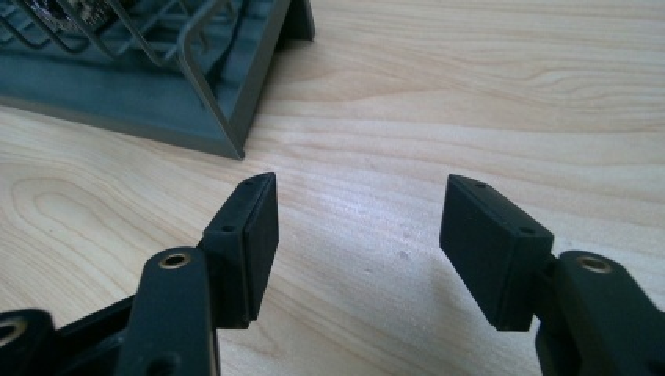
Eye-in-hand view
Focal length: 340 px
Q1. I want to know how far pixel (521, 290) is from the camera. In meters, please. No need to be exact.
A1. 0.07 m.

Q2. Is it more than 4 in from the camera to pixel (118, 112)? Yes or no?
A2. Yes.

